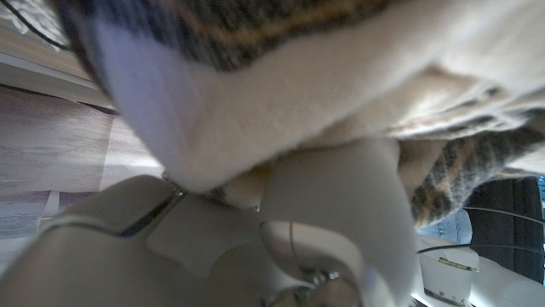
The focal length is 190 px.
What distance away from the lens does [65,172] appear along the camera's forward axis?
1.224ft

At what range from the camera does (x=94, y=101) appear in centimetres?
39.7

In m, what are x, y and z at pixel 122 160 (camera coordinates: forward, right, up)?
(0.446, -0.347, -0.006)

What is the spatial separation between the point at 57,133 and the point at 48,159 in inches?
1.89

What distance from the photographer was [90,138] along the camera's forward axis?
39.6 cm

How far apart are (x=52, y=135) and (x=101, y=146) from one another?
7.2cm

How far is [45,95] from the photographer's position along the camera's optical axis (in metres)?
0.353

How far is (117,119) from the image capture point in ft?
1.392

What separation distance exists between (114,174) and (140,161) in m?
0.061

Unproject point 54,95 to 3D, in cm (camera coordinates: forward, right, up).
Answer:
(36.0, -40.8, 11.1)

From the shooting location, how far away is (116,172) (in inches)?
17.38

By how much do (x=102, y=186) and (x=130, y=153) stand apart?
85mm

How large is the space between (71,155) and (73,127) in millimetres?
52

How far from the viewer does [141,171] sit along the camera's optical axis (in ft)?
1.613

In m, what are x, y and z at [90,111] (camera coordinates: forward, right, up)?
(0.393, -0.371, 0.090)

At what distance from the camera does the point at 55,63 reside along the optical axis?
1.074ft

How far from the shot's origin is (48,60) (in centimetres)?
32.2
